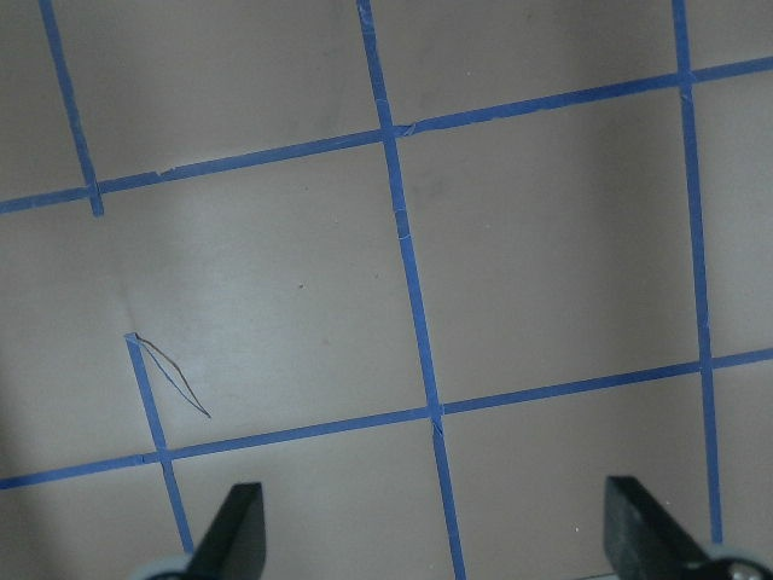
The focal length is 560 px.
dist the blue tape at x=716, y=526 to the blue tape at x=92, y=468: 57.6 cm
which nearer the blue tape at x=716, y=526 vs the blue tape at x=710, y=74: the blue tape at x=710, y=74
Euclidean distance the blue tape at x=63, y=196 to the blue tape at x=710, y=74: 53.2 cm
